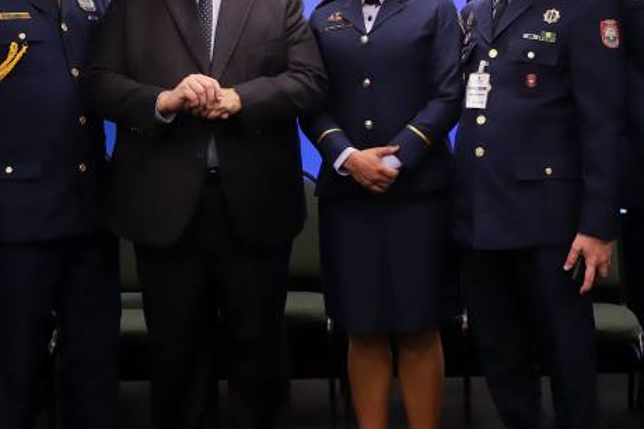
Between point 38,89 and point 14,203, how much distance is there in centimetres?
32

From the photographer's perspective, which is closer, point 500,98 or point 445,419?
point 500,98

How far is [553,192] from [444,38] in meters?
0.56

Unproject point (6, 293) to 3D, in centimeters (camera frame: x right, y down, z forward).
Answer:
(-85, 21, 257)

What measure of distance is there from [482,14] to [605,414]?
2098 millimetres

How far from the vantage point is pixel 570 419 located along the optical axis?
251 cm

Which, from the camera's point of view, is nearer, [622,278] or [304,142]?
[622,278]

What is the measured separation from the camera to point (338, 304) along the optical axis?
107 inches

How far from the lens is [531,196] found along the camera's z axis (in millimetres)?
2447

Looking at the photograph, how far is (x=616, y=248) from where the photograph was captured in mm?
3996

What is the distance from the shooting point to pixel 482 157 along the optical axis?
8.22 feet

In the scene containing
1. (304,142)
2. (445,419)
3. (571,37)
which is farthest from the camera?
(304,142)

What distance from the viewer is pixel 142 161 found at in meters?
2.51

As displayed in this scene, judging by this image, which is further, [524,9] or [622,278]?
[622,278]

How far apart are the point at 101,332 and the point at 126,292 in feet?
5.06

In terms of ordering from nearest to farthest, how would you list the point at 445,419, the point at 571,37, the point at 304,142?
the point at 571,37 → the point at 445,419 → the point at 304,142

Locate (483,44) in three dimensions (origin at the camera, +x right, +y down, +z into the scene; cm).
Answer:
(47, -49, 256)

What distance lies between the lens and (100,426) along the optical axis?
278 centimetres

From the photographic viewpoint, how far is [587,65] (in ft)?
7.75

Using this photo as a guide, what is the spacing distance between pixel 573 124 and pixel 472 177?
0.32m

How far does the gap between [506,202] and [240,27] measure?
2.92 feet

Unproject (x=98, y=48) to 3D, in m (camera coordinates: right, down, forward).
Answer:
(-0.62, -0.47, 2.57)

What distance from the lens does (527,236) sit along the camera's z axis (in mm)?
2445
